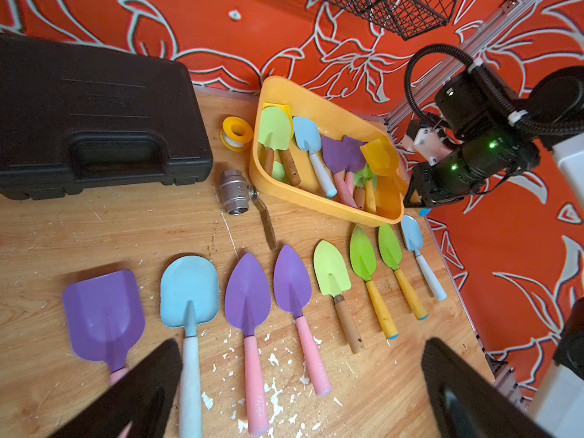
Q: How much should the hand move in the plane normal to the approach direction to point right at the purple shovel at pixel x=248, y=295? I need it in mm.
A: left: 79 mm, then down: 191 mm
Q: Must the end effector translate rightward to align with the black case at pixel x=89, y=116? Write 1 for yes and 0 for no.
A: 0
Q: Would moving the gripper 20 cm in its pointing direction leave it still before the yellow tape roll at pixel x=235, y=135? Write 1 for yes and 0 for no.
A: 1
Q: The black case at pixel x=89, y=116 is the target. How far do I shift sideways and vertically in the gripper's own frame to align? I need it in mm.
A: left: 262 mm, then up: 49 mm
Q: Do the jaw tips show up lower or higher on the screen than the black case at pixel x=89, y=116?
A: lower
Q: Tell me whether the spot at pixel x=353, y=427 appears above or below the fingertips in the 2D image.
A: below
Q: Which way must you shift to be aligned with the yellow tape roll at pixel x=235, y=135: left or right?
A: left
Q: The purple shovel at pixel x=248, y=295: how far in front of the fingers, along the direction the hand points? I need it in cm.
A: about 22.1 cm
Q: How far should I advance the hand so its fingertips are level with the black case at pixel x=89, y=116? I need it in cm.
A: about 26.1 cm
